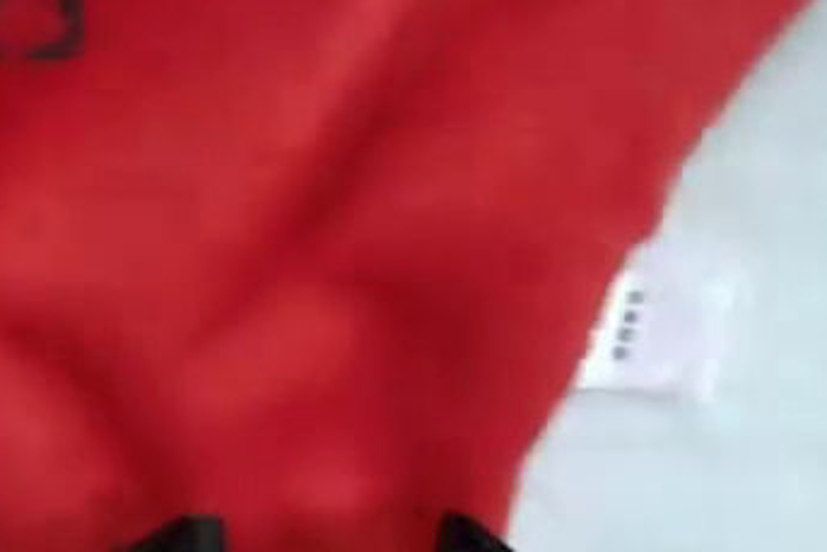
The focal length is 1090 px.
Question: Planning a pinch grasp on the small white tag: how wide is it? (in inches)
Answer: about 0.5 in

Question: What is the distance between the camera and the small white tag? (in inches)
Answer: about 4.8 in

